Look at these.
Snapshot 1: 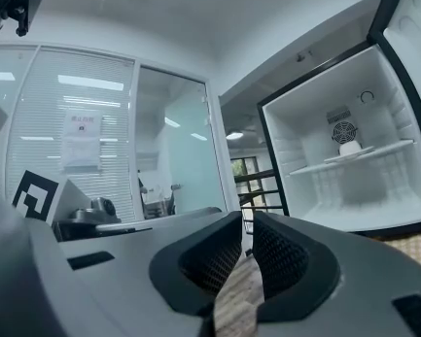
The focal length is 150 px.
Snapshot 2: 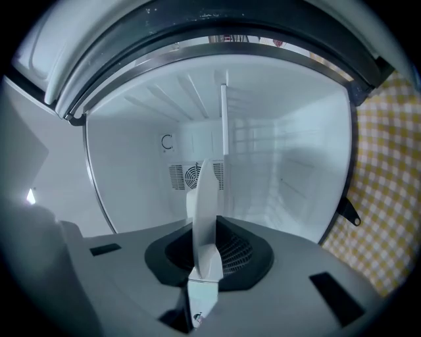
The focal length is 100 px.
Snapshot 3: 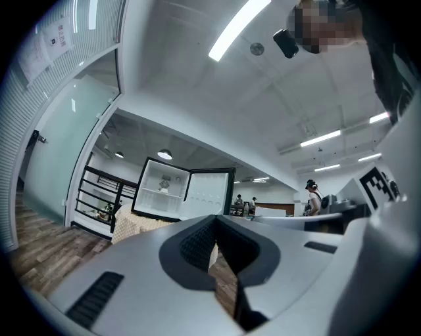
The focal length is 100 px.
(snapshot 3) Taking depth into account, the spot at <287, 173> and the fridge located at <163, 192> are 15 feet apart.
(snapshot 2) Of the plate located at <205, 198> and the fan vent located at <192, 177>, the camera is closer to the plate.
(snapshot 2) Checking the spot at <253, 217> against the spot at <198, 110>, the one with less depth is the spot at <198, 110>.
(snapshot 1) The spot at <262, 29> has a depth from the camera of 4 feet.
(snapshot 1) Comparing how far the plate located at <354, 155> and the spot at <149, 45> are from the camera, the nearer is the plate located at <354, 155>.
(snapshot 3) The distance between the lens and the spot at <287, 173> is 12 feet.
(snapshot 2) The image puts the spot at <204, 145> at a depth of 1 foot.
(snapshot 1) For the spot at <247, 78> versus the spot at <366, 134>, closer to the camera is the spot at <366, 134>.
